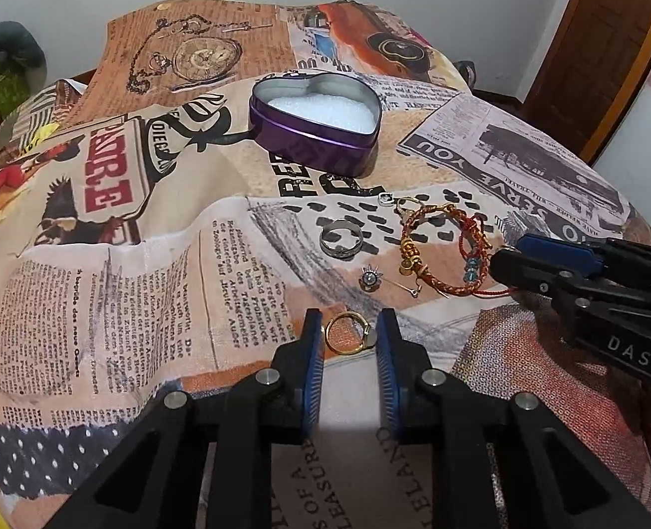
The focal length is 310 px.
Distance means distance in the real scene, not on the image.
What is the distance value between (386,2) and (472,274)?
61.57 inches

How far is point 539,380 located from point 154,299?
183mm

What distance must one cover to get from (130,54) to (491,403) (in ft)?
2.184

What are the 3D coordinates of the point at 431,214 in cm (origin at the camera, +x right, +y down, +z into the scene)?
(6.6, -3.1, 18.3)

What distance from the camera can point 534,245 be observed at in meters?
0.156

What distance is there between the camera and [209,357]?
4.29 inches

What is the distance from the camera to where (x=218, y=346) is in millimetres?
112

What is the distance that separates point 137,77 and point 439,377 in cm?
57.2

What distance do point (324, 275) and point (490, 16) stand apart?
1950 mm

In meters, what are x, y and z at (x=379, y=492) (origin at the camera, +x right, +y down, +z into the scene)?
(0.016, 0.076, 0.079)

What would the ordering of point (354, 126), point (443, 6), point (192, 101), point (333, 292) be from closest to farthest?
point (333, 292), point (354, 126), point (192, 101), point (443, 6)

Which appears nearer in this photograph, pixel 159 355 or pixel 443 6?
pixel 159 355

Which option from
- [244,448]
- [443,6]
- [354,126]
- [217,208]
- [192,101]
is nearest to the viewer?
[244,448]

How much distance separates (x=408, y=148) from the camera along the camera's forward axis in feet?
0.745

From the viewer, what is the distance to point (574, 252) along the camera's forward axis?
0.431ft

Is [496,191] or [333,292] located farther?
[496,191]

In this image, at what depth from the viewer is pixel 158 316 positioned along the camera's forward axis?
13.4 centimetres

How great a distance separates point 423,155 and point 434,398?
19.9 centimetres

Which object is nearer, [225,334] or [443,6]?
[225,334]

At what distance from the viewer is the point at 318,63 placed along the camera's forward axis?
0.418 m

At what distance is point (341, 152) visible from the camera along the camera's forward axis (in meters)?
0.186

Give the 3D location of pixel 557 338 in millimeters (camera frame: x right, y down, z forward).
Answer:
(109, 38, 112)

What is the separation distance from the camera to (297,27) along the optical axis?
48.4 centimetres
